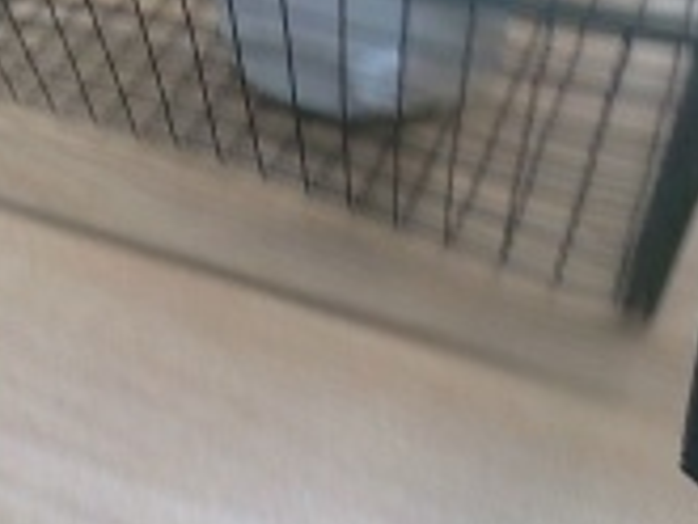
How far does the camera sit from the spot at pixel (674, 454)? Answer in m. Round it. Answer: 0.19m
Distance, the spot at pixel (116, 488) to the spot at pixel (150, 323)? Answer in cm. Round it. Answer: 4cm
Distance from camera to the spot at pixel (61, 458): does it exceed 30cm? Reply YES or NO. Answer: NO
